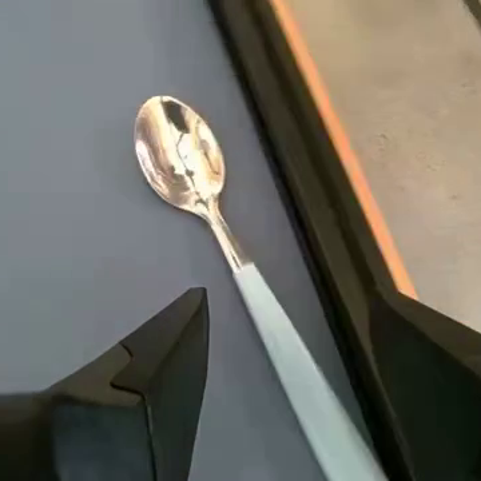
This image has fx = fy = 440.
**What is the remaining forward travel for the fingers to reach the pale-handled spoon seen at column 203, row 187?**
4.8 centimetres

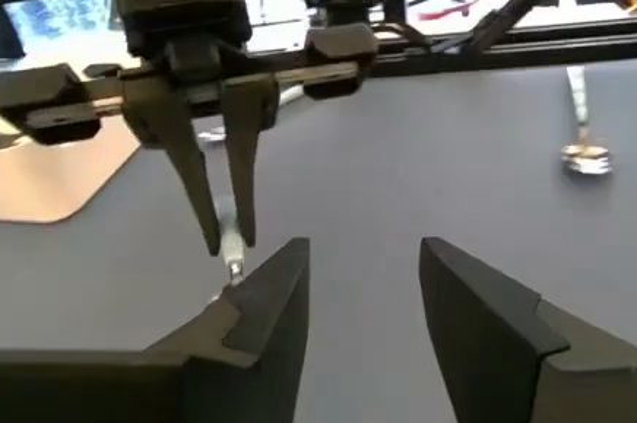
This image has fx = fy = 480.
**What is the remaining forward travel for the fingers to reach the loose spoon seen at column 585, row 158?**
25.1 centimetres

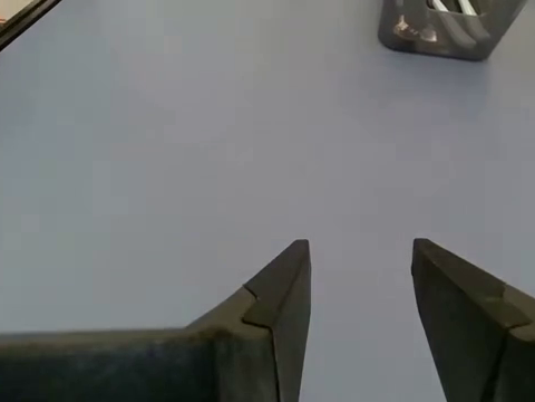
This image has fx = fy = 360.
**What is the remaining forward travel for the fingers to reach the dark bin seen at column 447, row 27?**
29.6 centimetres

